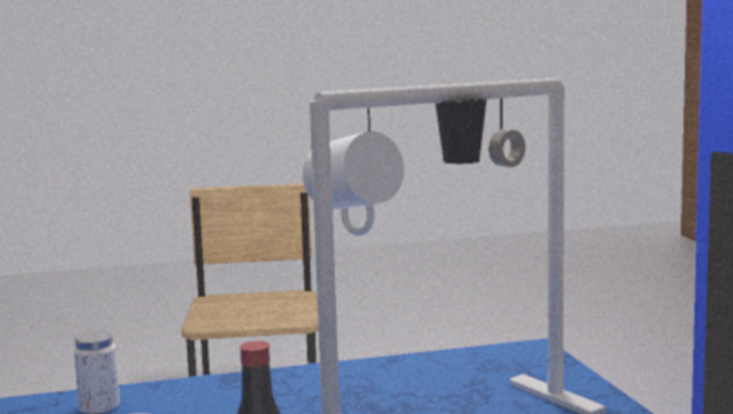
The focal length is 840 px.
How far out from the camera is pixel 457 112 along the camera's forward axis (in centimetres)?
105.6

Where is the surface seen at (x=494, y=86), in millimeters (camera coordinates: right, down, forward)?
(168, -159, 1108)

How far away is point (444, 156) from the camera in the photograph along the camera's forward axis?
3.566 ft

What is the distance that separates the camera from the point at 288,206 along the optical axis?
117.52 inches

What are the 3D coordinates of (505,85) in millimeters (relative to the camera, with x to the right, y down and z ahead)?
(184, -162, 1120)

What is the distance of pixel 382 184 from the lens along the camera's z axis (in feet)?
3.329

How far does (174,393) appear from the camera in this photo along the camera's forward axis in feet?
4.369

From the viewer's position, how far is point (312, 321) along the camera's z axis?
2.682 m

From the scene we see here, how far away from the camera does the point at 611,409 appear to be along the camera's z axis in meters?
1.231

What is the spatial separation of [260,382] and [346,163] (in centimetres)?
28.3

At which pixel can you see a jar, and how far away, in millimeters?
(96, 373), 1239 millimeters

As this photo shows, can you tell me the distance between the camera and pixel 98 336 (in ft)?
4.111
